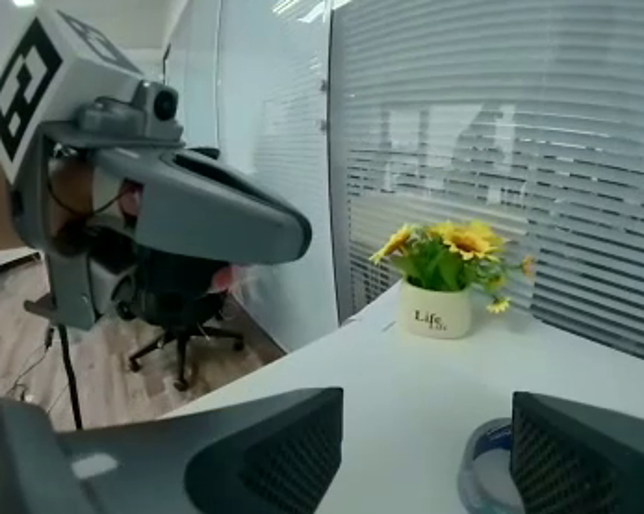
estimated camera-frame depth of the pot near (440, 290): 38 centimetres
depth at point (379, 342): 40 centimetres
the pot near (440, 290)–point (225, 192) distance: 33 centimetres
